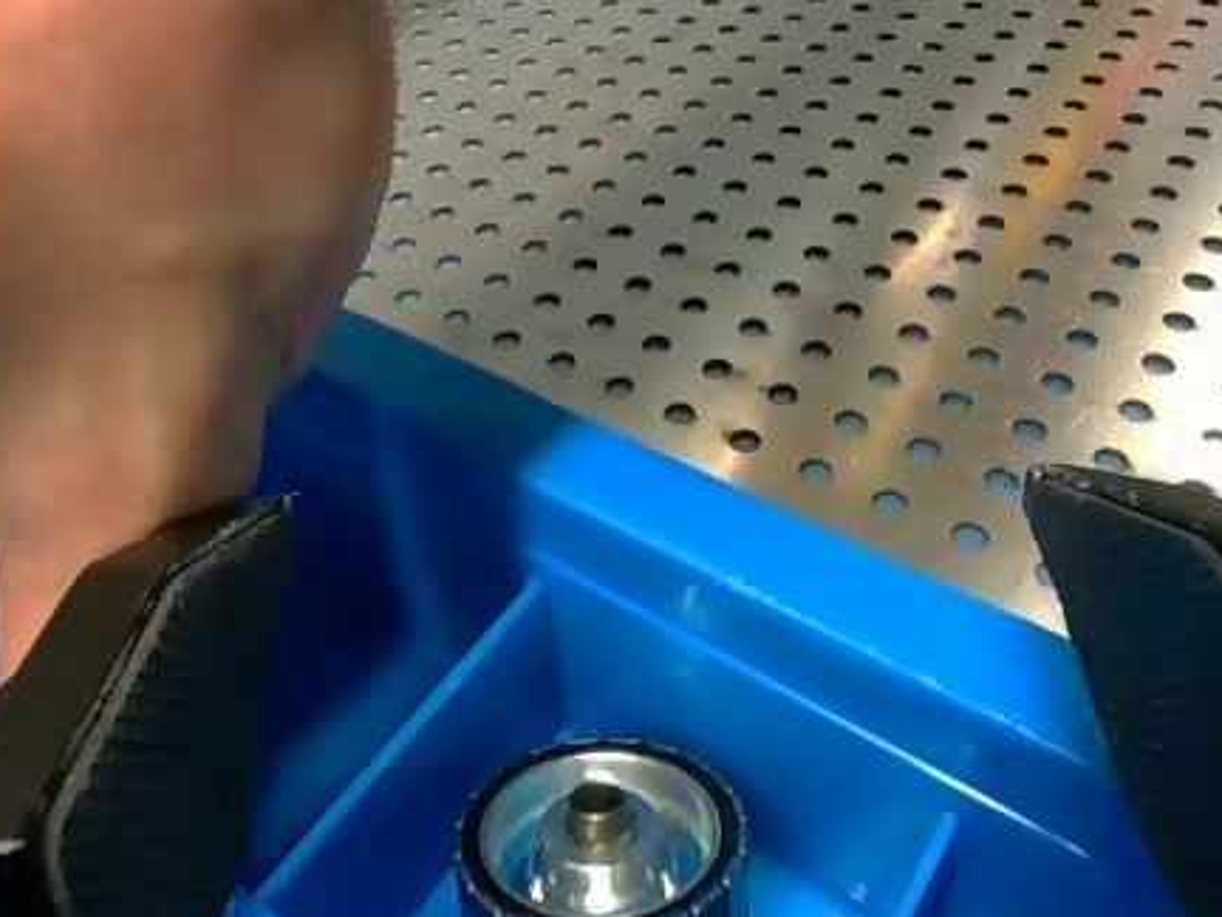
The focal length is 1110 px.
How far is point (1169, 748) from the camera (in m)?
0.082
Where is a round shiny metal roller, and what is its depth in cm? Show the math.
Pixel: (603, 847)
Edges: (462, 890), (745, 890)
Size in the image = 745 − 462 = 283 px
Physical size ≈ 3.2 cm
Distance = focal length × physical size ÷ size in the image = 1110 × 3.2 ÷ 283 = 12.6 cm
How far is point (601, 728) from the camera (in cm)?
15.9
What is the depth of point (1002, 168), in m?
0.293
